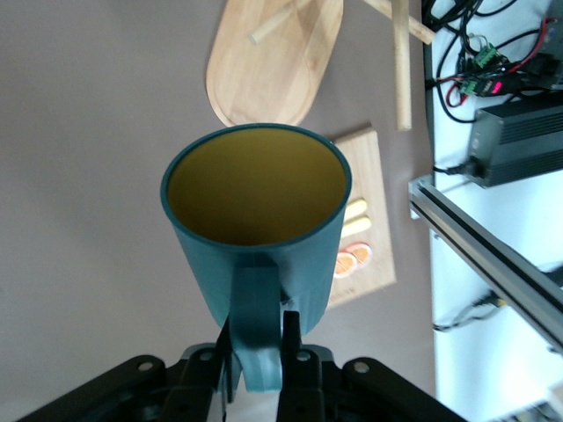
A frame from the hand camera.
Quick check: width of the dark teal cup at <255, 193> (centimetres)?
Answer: For the dark teal cup at <255, 193>, the width is 7.1 centimetres.
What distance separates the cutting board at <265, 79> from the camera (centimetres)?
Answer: Measured from the camera, the cutting board at <265, 79> is 41.8 centimetres away.
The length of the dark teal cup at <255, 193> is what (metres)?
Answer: Judging from the image, the dark teal cup at <255, 193> is about 0.112 metres long.
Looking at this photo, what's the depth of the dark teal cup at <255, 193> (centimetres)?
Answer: Measured from the camera, the dark teal cup at <255, 193> is 18.5 centimetres away.
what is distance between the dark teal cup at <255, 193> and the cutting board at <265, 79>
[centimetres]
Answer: The real-world distance between the dark teal cup at <255, 193> and the cutting board at <265, 79> is approximately 27.9 centimetres.
